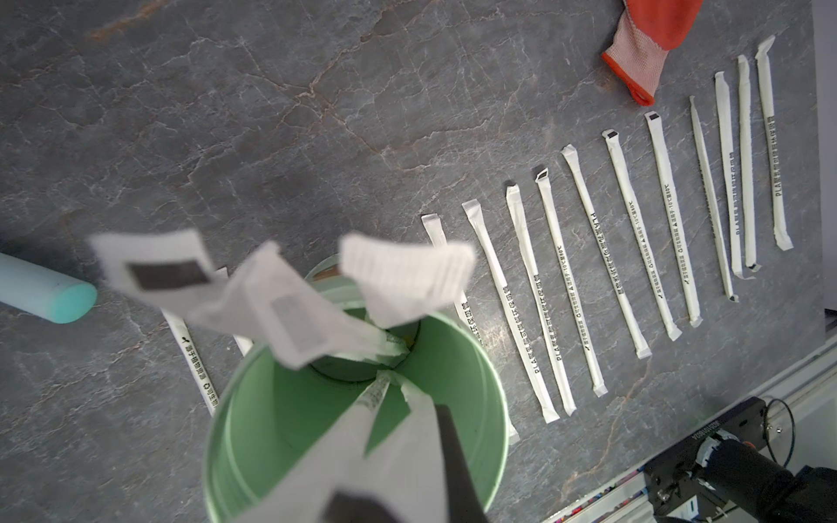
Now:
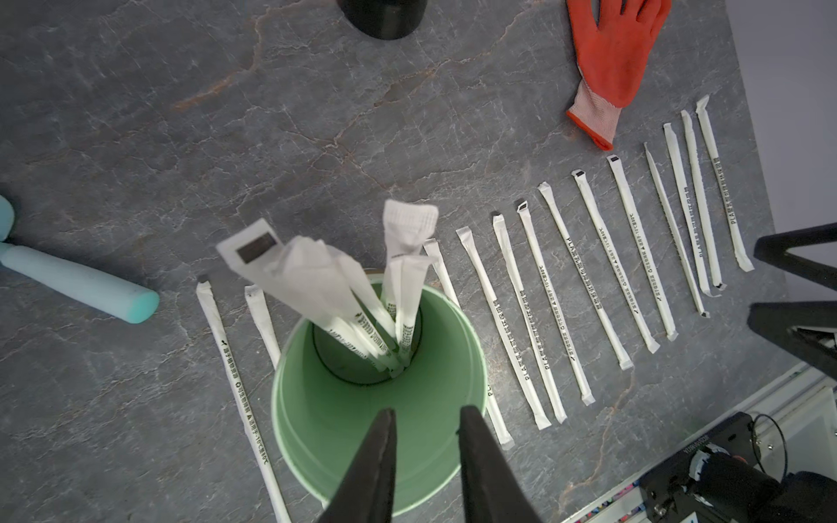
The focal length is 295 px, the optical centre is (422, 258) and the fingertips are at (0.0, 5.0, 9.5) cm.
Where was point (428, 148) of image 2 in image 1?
[429, 100]
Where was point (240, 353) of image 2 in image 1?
[207, 350]
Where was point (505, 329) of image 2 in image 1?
[516, 319]
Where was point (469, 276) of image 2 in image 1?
[476, 258]
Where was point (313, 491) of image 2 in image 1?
out of view
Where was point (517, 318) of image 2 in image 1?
[529, 305]
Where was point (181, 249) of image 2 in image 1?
[121, 227]
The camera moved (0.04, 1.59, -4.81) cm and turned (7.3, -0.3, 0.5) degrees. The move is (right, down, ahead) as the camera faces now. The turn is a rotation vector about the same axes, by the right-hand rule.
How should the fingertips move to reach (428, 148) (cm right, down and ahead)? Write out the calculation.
Same point in image 1: (429, 100)
Lens distortion: small
With the camera's turn undone = (429, 100) rotated by (-7.3, 0.3, -0.5) degrees = (429, 145)
Parallax in y = 145 − 148 = -3 px, too small to triangulate
Depth ≈ 30.9 cm
Right of the camera ≈ 0.7 cm
Down from the camera ≈ -10.7 cm
Offset = (right, down, depth) − fingertips = (0.7, -10.7, 30.9) − (0.0, 5.0, 9.5) = (0.7, -15.7, 21.4) cm
Between the fingers? no
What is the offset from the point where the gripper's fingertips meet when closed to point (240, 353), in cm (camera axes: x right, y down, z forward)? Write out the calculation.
Same point in image 1: (207, 350)
Lens distortion: small
With the camera's turn undone = (207, 350) rotated by (-7.3, 0.3, -0.5) degrees = (200, 395)
Parallax in y = 395 − 353 = 42 px
Pixels from centre = 395 − 258 = 137 px
Depth = (focal length × move down − pixels from centre × move ahead) / parallax = (295 × 1.59 − 137 × (-4.81)) / 42 = (469.05 − (-658.97)) / 42 = 1128.02 / 42 = 26.9 cm
Right of the camera ≈ -16.6 cm
Down from the camera ≈ 8.2 cm
Offset = (right, down, depth) − fingertips = (-16.6, 8.2, 26.9) − (0.0, 5.0, 9.5) = (-16.6, 3.2, 17.4) cm
Between the fingers? no
